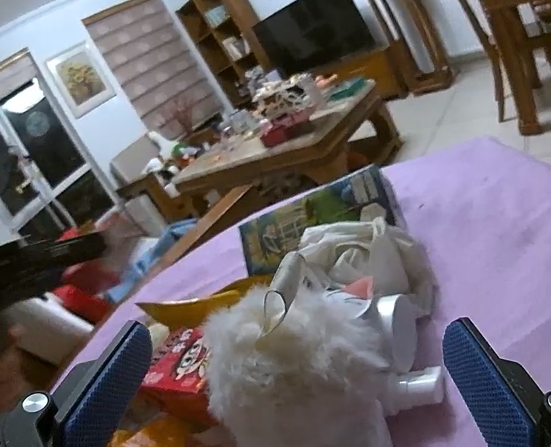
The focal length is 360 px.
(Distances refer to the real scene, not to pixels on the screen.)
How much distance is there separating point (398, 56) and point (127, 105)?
287.5 centimetres

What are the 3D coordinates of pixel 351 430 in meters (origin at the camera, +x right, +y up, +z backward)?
(0.029, -0.080, -0.123)

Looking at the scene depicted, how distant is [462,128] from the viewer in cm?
199.6

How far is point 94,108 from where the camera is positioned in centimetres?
346.8

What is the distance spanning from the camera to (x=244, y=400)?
119mm

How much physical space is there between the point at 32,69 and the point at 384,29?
11.584 ft

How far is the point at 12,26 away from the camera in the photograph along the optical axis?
2.758 m

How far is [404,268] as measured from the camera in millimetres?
202

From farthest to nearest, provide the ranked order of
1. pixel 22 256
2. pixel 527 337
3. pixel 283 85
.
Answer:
pixel 283 85 > pixel 22 256 > pixel 527 337

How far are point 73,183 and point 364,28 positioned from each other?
323.2cm

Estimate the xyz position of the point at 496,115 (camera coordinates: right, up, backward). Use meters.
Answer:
(1.370, 0.682, -1.908)

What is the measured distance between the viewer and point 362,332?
137mm

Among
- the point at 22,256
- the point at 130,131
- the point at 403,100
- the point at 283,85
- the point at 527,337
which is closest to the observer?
the point at 527,337

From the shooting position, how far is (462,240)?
8.53 inches

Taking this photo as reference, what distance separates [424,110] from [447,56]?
91.9 centimetres

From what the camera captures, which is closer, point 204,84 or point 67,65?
point 67,65

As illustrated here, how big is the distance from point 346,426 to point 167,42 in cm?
476.7

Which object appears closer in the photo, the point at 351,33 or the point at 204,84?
the point at 351,33

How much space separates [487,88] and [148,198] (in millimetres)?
3010

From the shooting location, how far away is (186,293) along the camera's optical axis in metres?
0.368

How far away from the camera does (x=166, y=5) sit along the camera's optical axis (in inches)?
157.49

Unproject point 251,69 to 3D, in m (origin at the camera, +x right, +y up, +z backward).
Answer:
(-0.305, 1.896, -4.242)

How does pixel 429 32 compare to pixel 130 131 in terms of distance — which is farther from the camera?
pixel 130 131
